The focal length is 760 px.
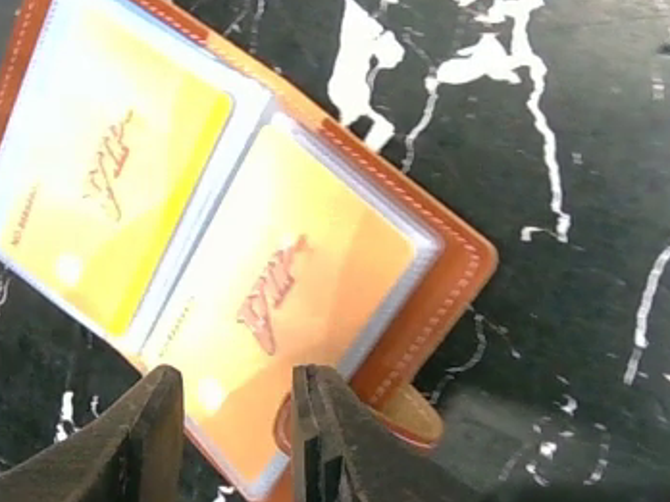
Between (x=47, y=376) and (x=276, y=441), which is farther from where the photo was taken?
(x=47, y=376)

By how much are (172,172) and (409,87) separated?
0.069 meters

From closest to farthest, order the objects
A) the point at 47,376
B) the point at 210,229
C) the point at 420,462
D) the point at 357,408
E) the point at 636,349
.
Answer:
the point at 420,462
the point at 357,408
the point at 636,349
the point at 210,229
the point at 47,376

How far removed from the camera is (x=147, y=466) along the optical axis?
0.332ft

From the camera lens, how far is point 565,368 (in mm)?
196

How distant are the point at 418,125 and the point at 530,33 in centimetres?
3.4

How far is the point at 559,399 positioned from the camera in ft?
0.650

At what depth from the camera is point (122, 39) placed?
8.25 inches

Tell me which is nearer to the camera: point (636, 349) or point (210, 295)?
point (636, 349)

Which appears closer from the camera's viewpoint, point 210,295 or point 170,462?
point 170,462

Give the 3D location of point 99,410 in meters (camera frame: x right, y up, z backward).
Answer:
(-0.082, -0.055, -0.255)

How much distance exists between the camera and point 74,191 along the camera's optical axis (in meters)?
0.225

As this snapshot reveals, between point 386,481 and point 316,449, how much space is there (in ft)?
0.082

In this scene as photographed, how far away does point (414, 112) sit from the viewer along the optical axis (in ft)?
0.646

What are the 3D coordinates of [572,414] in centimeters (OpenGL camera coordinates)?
(6.1, -4.2, -19.8)

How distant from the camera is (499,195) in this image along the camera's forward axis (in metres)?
0.194

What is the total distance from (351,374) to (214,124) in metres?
0.076

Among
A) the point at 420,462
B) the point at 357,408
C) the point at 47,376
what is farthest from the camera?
the point at 47,376

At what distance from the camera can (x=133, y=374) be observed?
246 millimetres

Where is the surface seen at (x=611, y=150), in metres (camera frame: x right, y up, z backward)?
(0.064, 0.023, -0.183)

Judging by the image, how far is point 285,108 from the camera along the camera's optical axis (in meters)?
0.200

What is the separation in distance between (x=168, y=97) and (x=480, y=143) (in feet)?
0.277

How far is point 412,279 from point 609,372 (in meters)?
0.056
